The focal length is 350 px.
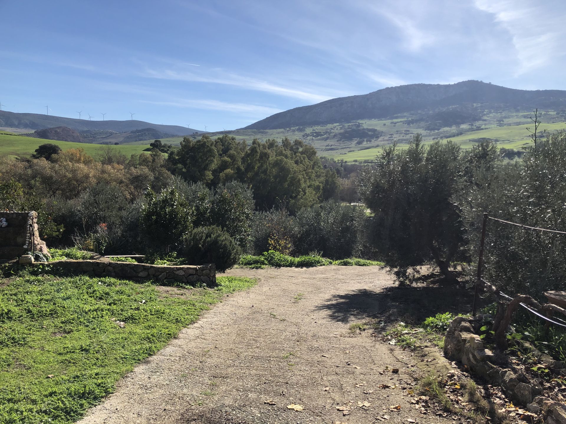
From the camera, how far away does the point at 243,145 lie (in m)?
53.9

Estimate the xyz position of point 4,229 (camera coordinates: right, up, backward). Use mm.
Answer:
(-7400, -467, -9266)

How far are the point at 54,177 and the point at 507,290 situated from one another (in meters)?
33.8

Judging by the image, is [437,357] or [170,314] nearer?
[437,357]

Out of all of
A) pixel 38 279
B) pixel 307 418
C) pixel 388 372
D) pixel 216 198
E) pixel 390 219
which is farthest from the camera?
pixel 216 198

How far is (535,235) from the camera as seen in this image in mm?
6727

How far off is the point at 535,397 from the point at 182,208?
1233cm

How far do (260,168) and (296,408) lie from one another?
39498 millimetres

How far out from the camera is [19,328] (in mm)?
5746

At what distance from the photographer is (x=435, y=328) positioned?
688cm

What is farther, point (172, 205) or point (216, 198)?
point (216, 198)

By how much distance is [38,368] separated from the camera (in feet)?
15.3

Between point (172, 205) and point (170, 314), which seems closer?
point (170, 314)

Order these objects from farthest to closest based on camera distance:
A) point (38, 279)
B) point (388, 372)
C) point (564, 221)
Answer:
point (38, 279) → point (564, 221) → point (388, 372)

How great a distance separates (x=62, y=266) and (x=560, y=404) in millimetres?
10164

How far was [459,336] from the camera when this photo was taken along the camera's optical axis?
17.0 ft

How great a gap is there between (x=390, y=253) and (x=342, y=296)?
2.66m

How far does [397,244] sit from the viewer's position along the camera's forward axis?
12406 millimetres

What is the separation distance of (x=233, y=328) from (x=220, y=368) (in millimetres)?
1952

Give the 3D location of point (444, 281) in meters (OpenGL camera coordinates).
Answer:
(6.10, -2.61, -13.16)

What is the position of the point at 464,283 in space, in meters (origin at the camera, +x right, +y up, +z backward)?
(6.51, -2.59, -12.52)

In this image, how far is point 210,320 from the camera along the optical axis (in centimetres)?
746

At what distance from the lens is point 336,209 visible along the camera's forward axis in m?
27.7
